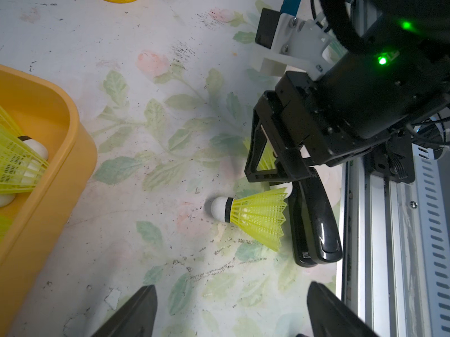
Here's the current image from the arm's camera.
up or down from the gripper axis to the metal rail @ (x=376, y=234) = Down.
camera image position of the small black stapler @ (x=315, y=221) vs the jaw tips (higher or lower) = Higher.
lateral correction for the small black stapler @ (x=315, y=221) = Right.
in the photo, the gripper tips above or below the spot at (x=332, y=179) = Below.
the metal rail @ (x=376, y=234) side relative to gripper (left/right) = Right.
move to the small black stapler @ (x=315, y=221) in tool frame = 8.5 cm to the right, 3.4 cm down, 9.1 cm forward.
